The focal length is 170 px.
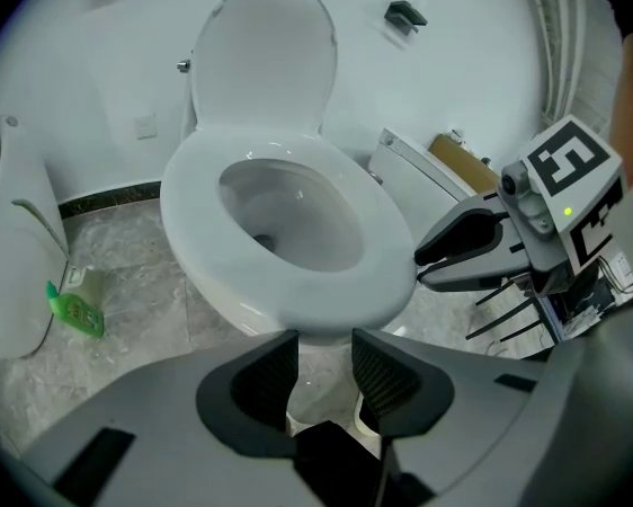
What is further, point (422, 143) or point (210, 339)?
point (422, 143)

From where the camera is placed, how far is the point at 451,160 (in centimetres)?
96.1

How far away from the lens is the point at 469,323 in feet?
2.375

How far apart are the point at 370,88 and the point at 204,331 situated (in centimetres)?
121.2

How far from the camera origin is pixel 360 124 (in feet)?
2.562

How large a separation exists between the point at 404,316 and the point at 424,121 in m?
1.247

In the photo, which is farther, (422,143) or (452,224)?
(422,143)

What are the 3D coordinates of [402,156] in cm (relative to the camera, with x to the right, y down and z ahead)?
(39.4, -44.7, 66.0)

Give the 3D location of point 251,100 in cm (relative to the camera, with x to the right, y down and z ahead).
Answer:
(-15.7, -35.5, 30.3)

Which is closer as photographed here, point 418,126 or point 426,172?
point 426,172

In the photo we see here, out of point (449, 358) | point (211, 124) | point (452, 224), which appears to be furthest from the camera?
point (211, 124)

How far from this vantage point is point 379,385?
71mm

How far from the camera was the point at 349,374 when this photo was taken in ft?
1.556

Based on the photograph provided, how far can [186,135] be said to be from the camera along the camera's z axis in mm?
289

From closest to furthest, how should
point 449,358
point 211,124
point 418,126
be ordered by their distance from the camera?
point 449,358, point 211,124, point 418,126

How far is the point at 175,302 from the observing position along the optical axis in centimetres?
43.2

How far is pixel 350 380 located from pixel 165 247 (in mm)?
791

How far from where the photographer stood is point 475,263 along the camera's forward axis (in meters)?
0.111

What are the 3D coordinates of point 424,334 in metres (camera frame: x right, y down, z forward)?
(0.467, 0.360, 0.637)

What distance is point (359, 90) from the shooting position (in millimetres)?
617

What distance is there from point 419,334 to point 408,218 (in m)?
0.534

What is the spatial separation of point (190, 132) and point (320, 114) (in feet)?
1.086

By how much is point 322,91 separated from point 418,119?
945 millimetres
